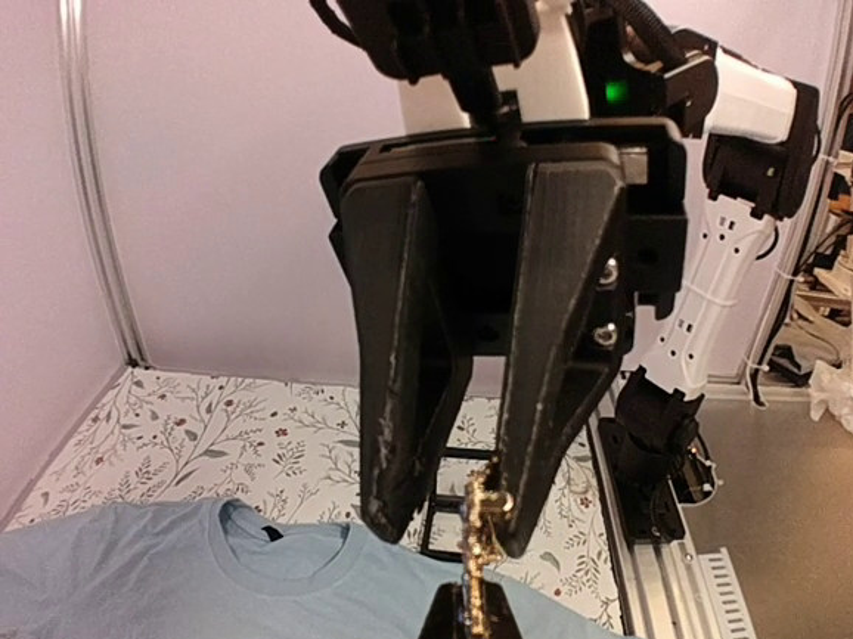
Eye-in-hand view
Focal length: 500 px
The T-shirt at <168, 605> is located 44.7 centimetres from the end effector's fingertips.
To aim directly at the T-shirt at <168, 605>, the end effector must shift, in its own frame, down.
